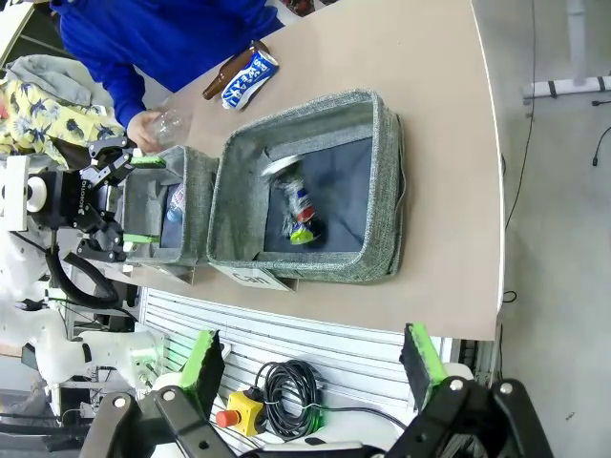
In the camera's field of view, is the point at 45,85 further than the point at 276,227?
Yes

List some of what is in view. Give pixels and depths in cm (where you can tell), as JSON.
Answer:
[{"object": "coiled black cable", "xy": [287, 395]}, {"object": "red push-button", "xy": [237, 416], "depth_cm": 63.3}]

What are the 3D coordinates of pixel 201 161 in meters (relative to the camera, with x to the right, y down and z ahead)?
(-0.194, -0.138, 0.615)

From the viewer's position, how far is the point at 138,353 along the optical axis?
3.071ft

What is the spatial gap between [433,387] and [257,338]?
67.2 cm

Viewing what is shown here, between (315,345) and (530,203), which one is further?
(530,203)

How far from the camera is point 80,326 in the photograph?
2.073 m

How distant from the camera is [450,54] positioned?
40.8cm

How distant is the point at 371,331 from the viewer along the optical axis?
1.846 feet

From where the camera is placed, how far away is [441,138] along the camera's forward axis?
0.401 m

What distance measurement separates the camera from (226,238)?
546 millimetres

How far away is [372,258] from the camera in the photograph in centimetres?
36.1

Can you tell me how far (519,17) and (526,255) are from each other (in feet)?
3.422

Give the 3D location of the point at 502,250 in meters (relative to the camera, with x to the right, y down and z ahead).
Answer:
(0.216, 0.016, 0.335)

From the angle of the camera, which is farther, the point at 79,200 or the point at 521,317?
the point at 521,317

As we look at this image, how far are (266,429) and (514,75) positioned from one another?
4.817 feet

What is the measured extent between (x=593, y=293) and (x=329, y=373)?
0.926 m

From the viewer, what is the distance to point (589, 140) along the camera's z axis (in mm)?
896
